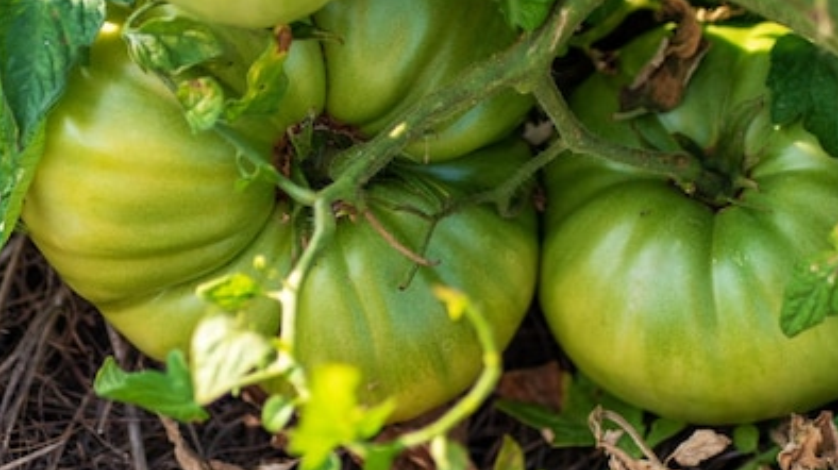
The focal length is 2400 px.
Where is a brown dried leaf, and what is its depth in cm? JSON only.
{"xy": [222, 468], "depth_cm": 57.4}
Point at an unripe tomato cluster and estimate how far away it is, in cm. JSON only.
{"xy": [356, 71], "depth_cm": 53.7}
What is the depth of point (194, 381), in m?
0.438
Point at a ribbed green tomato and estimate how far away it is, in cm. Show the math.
Location: (220, 222)
Opposite edges: (28, 196), (526, 205)
Apparent size = √((526 − 28)² + (205 − 196)²) = 498 px
Actual size ≈ 11.1 cm
Distance from the camera = focal length × actual size ÷ apparent size = 2400 × 11.1 ÷ 498 = 53.5 cm
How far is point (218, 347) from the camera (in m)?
0.436
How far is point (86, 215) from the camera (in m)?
0.523
